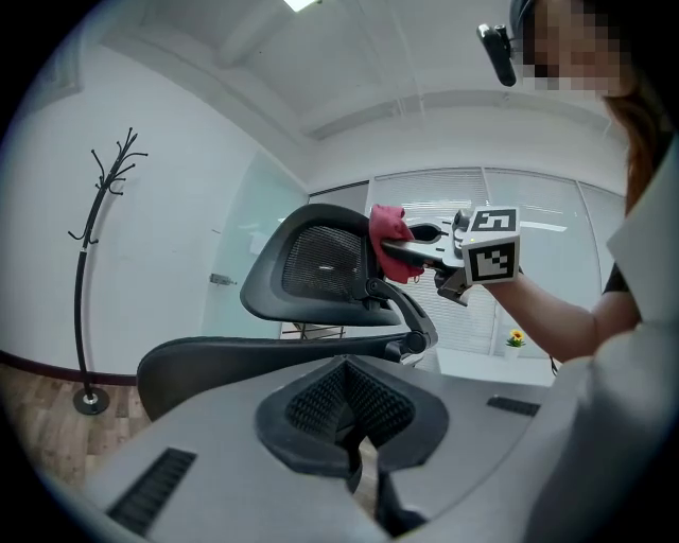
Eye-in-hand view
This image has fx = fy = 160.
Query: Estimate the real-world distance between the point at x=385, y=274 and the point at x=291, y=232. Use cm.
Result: 16.8 cm
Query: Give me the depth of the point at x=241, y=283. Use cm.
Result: 138.1 cm
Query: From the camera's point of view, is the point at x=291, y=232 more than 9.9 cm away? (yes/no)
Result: Yes
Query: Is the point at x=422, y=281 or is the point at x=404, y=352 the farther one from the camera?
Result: The point at x=422, y=281
